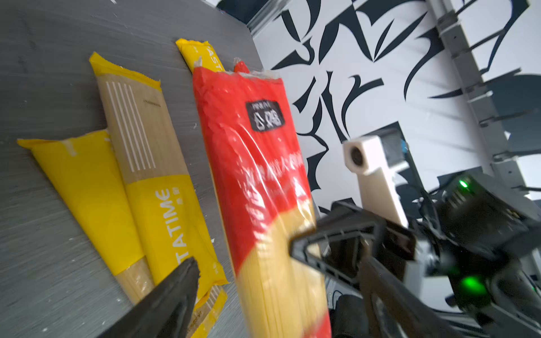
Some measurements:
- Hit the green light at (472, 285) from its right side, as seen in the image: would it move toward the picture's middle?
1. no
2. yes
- 2. yes
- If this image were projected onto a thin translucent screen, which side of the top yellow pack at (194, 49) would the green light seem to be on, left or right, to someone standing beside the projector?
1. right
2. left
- 1. right
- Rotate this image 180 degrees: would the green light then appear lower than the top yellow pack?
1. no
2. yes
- 1. no
